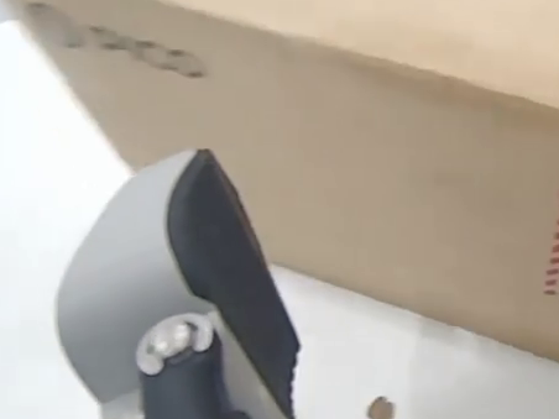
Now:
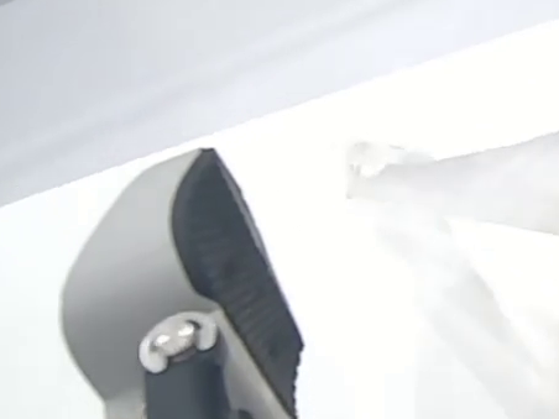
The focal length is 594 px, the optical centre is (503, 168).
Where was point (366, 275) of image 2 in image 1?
hidden
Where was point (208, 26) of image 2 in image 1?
[9, 7]
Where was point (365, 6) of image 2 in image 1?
out of view
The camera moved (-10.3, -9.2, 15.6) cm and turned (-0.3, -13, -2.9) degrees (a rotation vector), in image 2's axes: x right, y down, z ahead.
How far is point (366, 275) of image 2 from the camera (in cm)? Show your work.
In image 1: hidden, so can't triangulate
Depth by eye ~ 23.4 cm
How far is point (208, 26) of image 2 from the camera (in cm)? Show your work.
In image 1: (9, 7)
Lens distortion: too large to triangulate
Depth by eye ~ 134.7 cm
